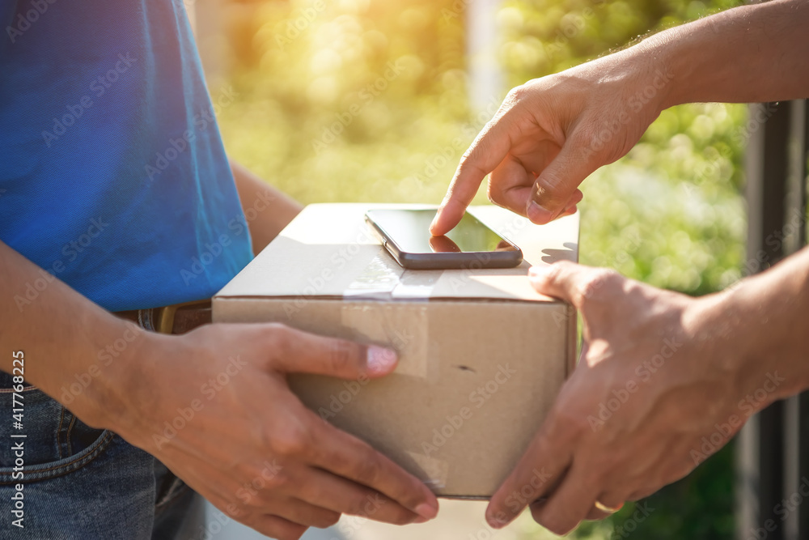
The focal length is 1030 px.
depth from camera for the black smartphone Around 0.604m.
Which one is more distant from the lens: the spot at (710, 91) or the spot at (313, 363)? It would be the spot at (710, 91).
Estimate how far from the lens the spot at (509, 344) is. I'd estimate 0.533m.
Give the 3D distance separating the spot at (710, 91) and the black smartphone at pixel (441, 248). That's roughly 0.224m.
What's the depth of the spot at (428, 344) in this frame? Around 0.535m.
